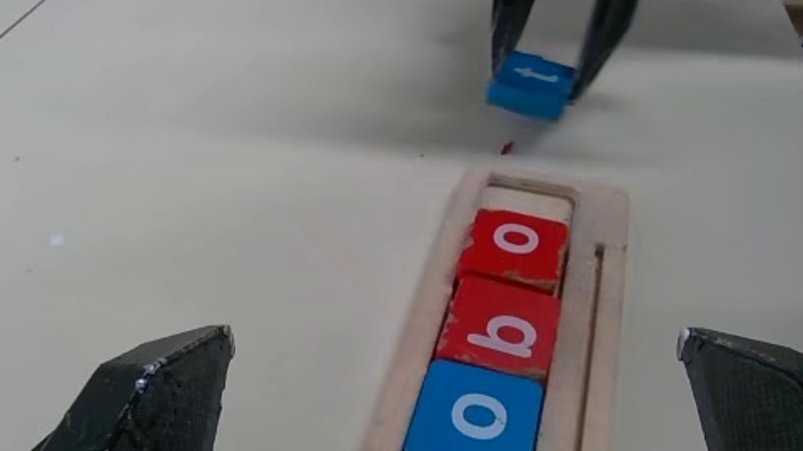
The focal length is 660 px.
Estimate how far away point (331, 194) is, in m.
0.24
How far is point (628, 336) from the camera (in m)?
0.20
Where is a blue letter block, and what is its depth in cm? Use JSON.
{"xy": [473, 430], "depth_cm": 16.9}
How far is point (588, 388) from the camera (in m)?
0.18
